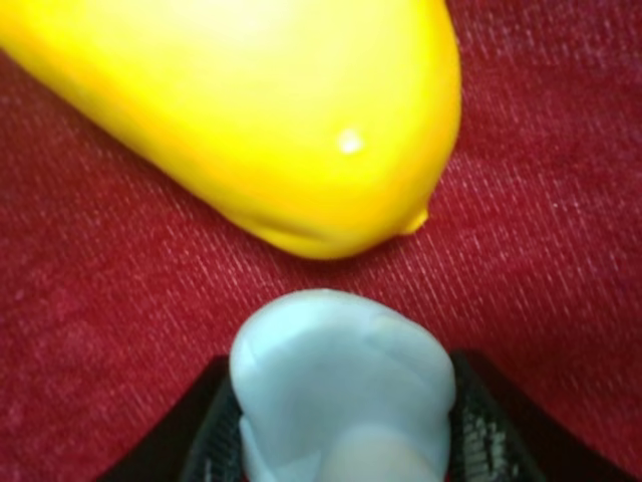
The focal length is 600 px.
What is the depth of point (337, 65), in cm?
8.6
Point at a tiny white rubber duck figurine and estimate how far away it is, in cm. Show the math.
Location: (344, 386)
Endpoints: (233, 385), (454, 385)
Apparent size = 454 - 233 = 221 px
Physical size: about 4.0 cm
Depth = focal length * physical size / apparent size = 600 * 4.0 / 221 = 10.9 cm
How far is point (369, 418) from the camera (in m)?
0.104
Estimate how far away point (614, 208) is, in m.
0.147
